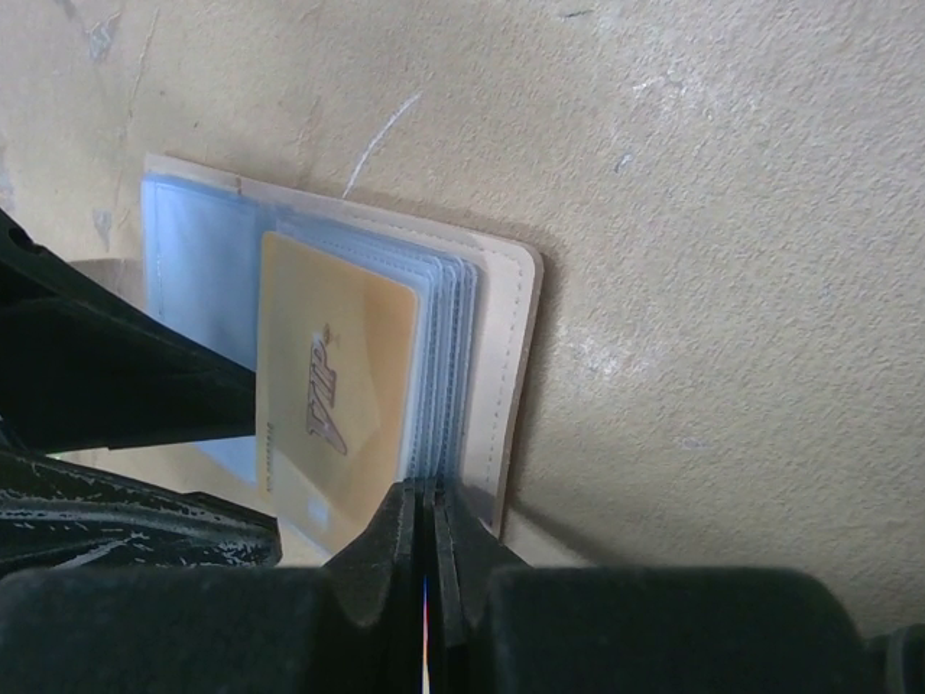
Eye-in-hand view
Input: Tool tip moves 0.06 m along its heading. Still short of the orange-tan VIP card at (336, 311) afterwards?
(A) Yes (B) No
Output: (B) No
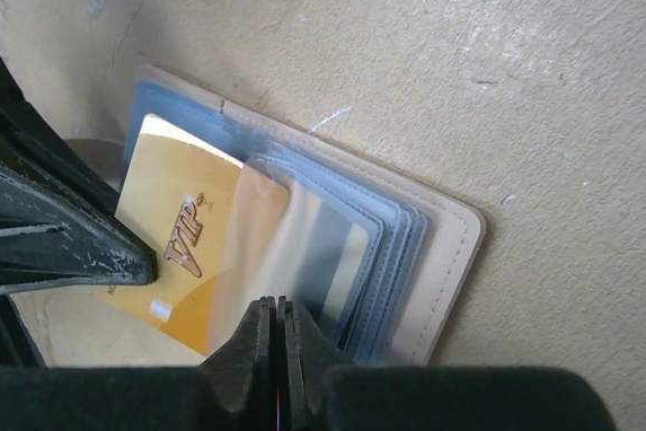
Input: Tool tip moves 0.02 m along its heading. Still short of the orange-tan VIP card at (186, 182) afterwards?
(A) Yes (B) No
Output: (A) Yes
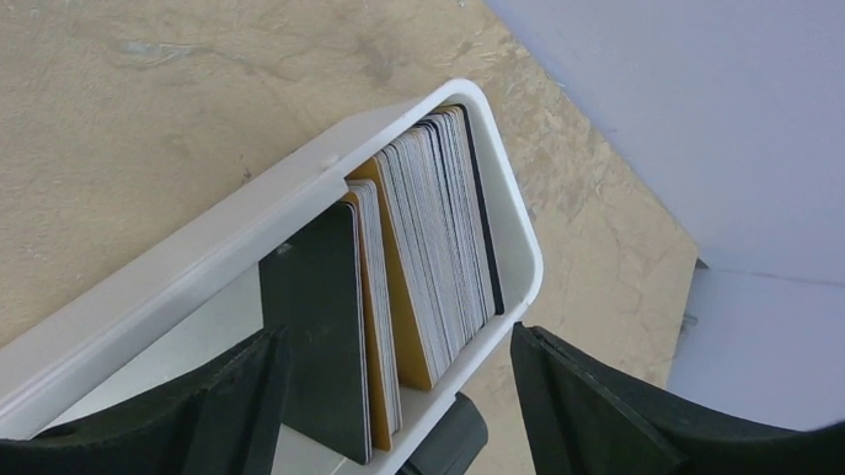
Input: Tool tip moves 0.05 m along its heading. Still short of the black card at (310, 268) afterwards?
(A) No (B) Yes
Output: (A) No
